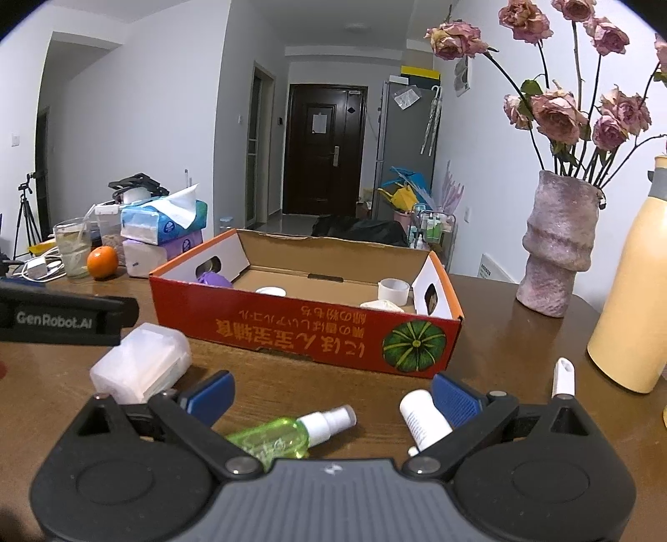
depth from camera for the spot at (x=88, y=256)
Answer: ~0.455m
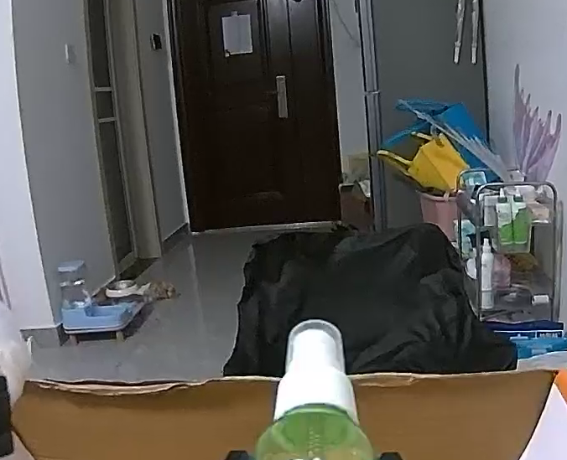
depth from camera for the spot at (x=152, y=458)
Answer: ~0.323m
